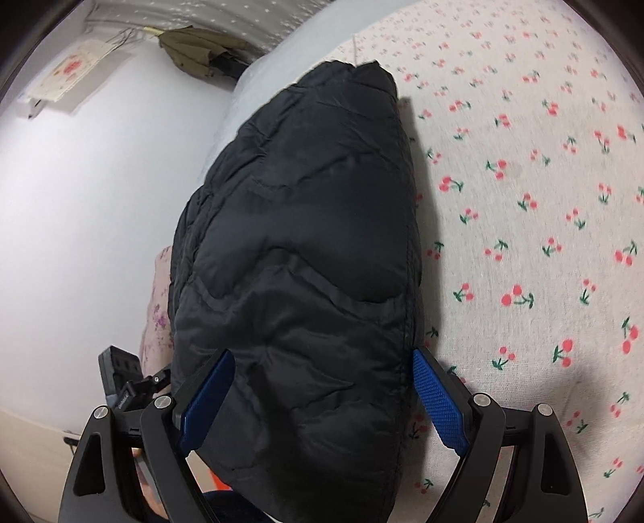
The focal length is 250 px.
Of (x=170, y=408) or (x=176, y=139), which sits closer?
(x=170, y=408)

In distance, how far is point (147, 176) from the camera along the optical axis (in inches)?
46.70

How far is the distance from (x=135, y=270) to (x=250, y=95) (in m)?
1.077

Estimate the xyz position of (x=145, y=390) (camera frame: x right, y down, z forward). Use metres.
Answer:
(-0.206, 0.126, 0.212)

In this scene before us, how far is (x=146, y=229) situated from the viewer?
3.857ft

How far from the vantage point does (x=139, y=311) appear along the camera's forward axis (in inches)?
42.42

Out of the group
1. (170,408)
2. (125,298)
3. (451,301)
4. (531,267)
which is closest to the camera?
(170,408)

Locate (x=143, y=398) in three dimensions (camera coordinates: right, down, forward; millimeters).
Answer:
(-215, 141, 213)

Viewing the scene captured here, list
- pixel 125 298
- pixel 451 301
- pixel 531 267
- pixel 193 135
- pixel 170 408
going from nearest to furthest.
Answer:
pixel 170 408 < pixel 531 267 < pixel 451 301 < pixel 125 298 < pixel 193 135

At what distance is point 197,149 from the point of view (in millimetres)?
1466

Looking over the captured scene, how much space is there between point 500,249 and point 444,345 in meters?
0.069

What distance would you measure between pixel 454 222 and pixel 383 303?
0.272ft

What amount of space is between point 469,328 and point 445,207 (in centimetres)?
8.2

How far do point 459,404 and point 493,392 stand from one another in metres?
0.060

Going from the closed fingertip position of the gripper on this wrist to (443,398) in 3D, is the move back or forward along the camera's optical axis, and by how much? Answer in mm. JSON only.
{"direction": "back", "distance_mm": 50}

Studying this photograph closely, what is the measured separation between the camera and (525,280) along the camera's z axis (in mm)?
106

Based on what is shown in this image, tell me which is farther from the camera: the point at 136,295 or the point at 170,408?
the point at 136,295

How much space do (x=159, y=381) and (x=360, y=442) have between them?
24.5 centimetres

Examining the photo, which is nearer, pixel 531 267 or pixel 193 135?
pixel 531 267

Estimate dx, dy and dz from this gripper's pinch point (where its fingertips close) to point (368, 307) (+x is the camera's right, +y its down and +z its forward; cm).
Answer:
(2.0, -2.4, -1.5)

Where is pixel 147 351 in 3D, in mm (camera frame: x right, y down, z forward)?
(-450, 180, 500)

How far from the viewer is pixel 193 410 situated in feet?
0.234

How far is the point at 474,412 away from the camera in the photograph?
68 millimetres

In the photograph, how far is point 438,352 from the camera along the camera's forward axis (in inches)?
5.40

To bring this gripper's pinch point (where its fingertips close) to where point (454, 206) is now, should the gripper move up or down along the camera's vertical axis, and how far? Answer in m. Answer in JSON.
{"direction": "up", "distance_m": 0.087}

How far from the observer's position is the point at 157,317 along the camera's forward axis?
0.516m

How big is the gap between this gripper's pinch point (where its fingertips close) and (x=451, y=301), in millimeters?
83
